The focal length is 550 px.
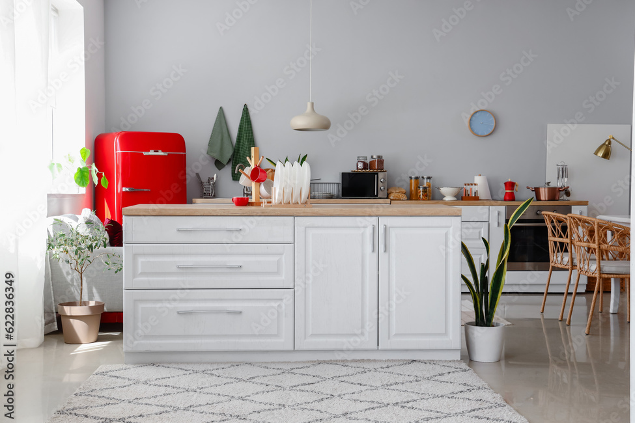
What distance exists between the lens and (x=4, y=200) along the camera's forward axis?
3211 mm

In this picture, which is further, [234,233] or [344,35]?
[344,35]

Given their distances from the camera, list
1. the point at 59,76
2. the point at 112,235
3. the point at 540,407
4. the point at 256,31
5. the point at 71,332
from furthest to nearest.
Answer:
the point at 256,31, the point at 59,76, the point at 112,235, the point at 71,332, the point at 540,407

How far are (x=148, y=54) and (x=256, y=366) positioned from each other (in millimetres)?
4091

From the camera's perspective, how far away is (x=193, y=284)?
9.67 feet

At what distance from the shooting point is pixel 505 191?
19.4 ft

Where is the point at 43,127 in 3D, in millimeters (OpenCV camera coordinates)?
(-1808, -556, 3651)

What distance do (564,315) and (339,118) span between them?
299 centimetres

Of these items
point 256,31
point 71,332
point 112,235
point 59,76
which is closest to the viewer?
point 71,332

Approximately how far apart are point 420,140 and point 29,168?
3.96 m

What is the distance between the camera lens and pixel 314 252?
298cm

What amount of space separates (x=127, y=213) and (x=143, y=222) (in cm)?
10

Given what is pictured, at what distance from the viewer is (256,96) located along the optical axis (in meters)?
5.95

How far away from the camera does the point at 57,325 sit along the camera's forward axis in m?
3.88

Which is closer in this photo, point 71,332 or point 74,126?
point 71,332

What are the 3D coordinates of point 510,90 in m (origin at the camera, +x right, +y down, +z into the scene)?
(2.13, -1.33, 6.09)

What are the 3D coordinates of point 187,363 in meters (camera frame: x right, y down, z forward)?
(-0.70, 0.82, 2.99)

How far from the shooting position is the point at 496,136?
240 inches

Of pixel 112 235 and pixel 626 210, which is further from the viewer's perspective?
pixel 626 210

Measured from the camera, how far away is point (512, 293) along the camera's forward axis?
5.53m

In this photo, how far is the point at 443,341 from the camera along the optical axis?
9.91ft

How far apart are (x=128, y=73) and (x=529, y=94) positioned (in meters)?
4.34

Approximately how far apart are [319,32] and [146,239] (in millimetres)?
3787
